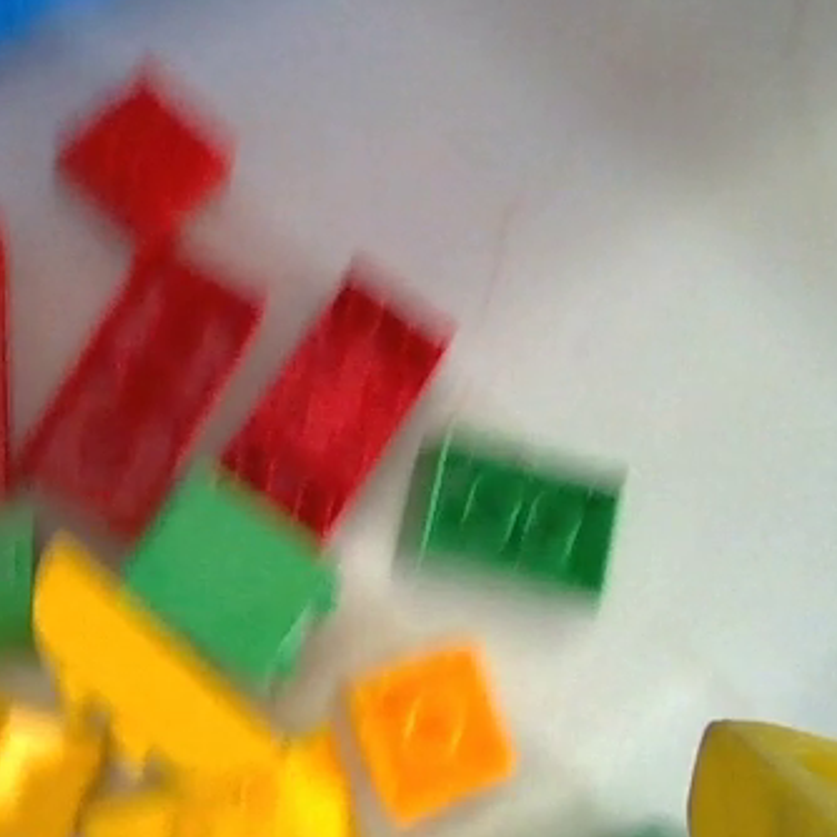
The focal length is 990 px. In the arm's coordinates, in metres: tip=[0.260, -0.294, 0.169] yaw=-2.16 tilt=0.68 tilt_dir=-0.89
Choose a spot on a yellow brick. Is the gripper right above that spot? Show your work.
Yellow brick: pixel (124, 667)
Spot straight below the gripper: (196, 686)
Error right in the image ≈ -0.015 m
Error up in the image ≈ 0.004 m
Image right, in the arm's axes = (cos(yaw), sin(yaw)) = (cos(-2.16), sin(-2.16)) = (-0.556, -0.831)
Image up, in the arm's axes = (-sin(yaw), cos(yaw)) = (0.831, -0.556)
Move = error right * image right + error up * image up = -0.015 * (-0.556, -0.831) + 0.004 * (0.831, -0.556) = (0.012, 0.010) m
New position = tip + move = (0.260, -0.294) + (0.012, 0.010) = (0.272, -0.284) m
Distance to move = sqrt(0.012^2 + 0.010^2) = 0.016 m
Lined up (within 0.02 m)? 0.016 < 0.02, so yes
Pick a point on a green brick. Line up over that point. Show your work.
Green brick: pixel (219, 567)
Spot straight below the gripper: (196, 686)
Error right in the image ≈ 0.004 m
Error up in the image ≈ 0.024 m
Image right, in the arm's axes = (cos(yaw), sin(yaw)) = (cos(-2.16), sin(-2.16)) = (-0.556, -0.831)
Image up, in the arm's axes = (-sin(yaw), cos(yaw)) = (0.831, -0.556)
Move = error right * image right + error up * image up = 0.004 * (-0.556, -0.831) + 0.024 * (0.831, -0.556) = (0.018, -0.017) m
New position = tip + move = (0.260, -0.294) + (0.018, -0.017) = (0.278, -0.311) m
Distance to move = sqrt(0.018^2 + (-0.017)^2) = 0.025 m
Lined up to begin with (within 0.02 m)? 0.025 >= 0.02, so no
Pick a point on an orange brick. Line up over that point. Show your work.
Orange brick: pixel (437, 748)
Spot straight below the gripper: (196, 686)
Error right in the image ≈ 0.056 m
Error up in the image ≈ -0.015 m
Image right, in the arm's axes = (cos(yaw), sin(yaw)) = (cos(-2.16), sin(-2.16)) = (-0.556, -0.831)
Image up, in the arm's axes = (-sin(yaw), cos(yaw)) = (0.831, -0.556)
Move = error right * image right + error up * image up = 0.056 * (-0.556, -0.831) + (-0.015) * (0.831, -0.556) = (-0.044, -0.038) m
New position = tip + move = (0.260, -0.294) + (-0.044, -0.038) = (0.216, -0.332) m
Distance to move = sqrt((-0.044)^2 + (-0.038)^2) = 0.058 m
Lined up to begin with (within 0.02 m)? 0.058 >= 0.02, so no
